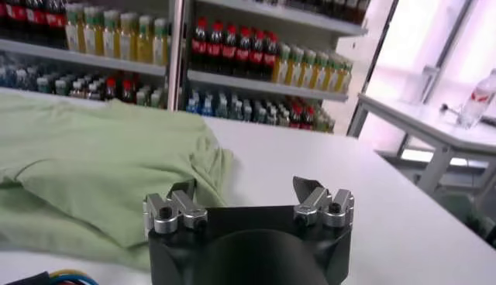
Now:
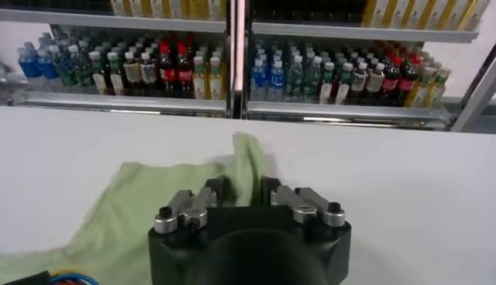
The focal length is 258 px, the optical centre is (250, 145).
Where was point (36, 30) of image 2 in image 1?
out of view
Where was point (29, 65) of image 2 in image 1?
out of view
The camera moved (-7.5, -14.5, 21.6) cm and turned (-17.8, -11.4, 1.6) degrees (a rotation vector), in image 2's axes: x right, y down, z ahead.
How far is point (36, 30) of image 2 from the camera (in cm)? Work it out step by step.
In image 1: out of view, so can't triangulate
Depth ≈ 102.9 cm
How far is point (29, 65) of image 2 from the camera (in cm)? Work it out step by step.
In image 1: out of view, so can't triangulate
Depth ≈ 66.5 cm
